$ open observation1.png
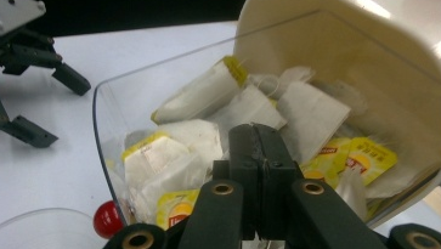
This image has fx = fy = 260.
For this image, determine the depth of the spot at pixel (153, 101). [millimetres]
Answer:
162 millimeters.
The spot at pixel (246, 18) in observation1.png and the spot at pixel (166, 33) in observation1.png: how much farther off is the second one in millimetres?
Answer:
309 millimeters.
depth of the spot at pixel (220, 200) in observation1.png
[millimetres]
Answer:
67 millimeters.
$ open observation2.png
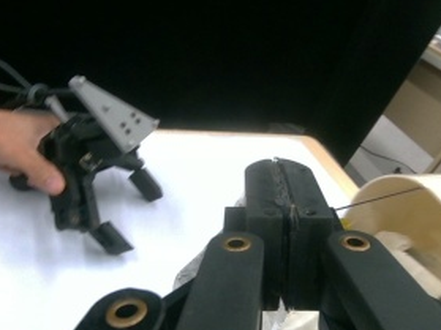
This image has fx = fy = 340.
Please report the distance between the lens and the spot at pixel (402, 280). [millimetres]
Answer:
58 millimeters.
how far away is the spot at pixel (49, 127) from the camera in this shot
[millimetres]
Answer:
337 millimeters.
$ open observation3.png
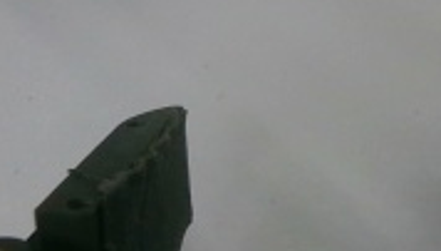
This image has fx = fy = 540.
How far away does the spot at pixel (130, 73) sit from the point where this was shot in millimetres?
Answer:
149 millimeters.
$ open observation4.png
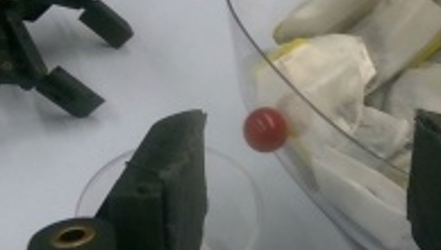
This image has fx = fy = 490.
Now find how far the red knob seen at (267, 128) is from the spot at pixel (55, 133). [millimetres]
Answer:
206 millimeters.
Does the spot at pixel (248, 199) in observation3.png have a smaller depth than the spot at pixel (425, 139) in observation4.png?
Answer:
No.
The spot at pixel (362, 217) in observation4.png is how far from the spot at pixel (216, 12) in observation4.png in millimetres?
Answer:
327 millimeters.
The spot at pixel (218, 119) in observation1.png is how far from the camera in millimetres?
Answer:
169 millimeters.
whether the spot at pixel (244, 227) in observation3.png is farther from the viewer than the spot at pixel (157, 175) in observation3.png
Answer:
Yes.
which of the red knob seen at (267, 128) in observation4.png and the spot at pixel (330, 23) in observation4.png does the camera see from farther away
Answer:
The spot at pixel (330, 23) in observation4.png.
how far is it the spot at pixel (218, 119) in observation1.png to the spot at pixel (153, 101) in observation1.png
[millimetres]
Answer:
41 millimeters.
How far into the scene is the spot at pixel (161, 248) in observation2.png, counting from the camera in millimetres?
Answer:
365 millimeters.
